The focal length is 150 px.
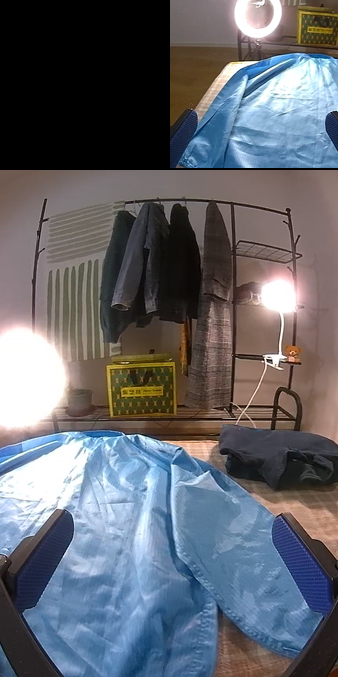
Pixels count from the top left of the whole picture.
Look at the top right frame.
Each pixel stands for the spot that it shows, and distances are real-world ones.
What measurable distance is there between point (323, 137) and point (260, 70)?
0.403m

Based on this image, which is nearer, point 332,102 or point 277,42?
point 332,102

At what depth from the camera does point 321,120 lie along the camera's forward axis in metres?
0.424

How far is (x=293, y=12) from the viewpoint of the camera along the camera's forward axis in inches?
46.10

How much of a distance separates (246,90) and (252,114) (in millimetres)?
123

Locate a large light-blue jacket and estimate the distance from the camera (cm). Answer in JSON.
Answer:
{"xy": [297, 109], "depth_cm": 47.7}

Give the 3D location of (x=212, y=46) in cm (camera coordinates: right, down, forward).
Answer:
(-54.2, -47.8, 192.7)

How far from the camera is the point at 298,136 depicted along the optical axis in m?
0.387

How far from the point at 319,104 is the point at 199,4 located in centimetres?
175.3

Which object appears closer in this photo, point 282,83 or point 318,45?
point 282,83

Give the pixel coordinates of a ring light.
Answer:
(258, 13)

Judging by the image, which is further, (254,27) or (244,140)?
(254,27)

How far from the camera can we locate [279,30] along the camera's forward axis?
4.129 ft

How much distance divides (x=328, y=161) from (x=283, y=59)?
54.5cm

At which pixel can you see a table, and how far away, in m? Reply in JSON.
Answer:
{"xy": [214, 89], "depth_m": 0.623}

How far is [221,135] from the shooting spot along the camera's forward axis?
1.313ft

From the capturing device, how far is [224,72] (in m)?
0.732

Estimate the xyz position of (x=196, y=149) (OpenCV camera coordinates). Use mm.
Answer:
(-158, 184, 384)

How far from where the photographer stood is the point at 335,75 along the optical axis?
60.9 cm

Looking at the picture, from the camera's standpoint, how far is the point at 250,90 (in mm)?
578
